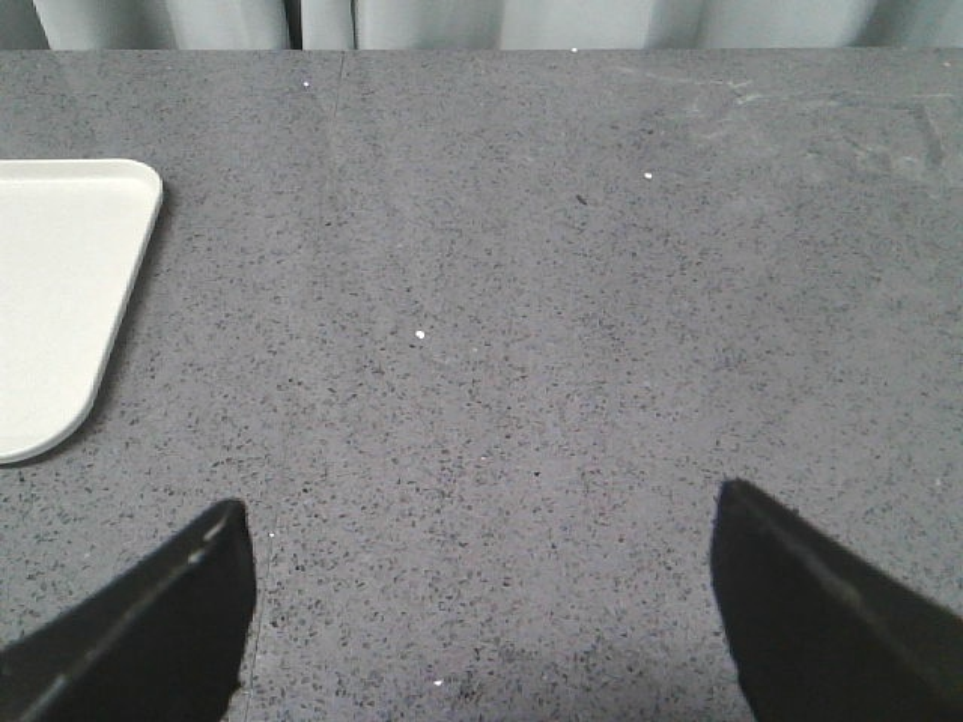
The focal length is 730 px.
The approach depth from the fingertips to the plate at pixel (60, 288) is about 305 mm.
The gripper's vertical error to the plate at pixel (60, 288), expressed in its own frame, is 45 mm down.
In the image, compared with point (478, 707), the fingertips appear higher.
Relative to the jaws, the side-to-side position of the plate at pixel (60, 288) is 234 mm left.
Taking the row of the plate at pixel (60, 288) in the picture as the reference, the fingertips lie below it.
